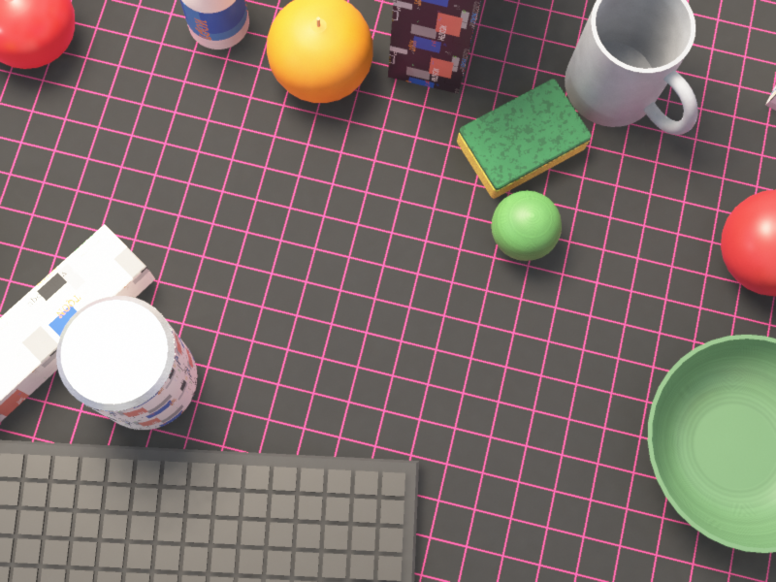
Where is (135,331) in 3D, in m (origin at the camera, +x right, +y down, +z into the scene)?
(-0.159, 0.025, 0.681)

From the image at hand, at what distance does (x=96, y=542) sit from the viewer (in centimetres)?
73.9

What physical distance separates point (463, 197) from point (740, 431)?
0.27 m

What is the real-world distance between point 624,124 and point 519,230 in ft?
0.47

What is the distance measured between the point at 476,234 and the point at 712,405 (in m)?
0.21

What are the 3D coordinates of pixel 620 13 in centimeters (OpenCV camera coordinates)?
(17.4, -20.8, 81.1)

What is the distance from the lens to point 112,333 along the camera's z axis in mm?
680

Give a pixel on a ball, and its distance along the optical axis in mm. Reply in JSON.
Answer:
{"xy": [526, 225], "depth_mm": 769}

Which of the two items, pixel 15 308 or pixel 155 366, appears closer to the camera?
pixel 155 366

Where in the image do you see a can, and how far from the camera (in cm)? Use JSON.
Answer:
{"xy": [126, 363], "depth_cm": 67.6}

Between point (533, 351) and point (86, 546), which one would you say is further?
point (533, 351)

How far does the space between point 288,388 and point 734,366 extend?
324 mm

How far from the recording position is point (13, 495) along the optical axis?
29.34 inches

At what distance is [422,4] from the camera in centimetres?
72.5

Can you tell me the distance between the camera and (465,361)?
2.608 feet

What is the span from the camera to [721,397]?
0.79m

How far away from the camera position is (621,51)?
854mm

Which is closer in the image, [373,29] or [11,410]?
[11,410]

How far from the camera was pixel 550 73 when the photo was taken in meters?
0.85
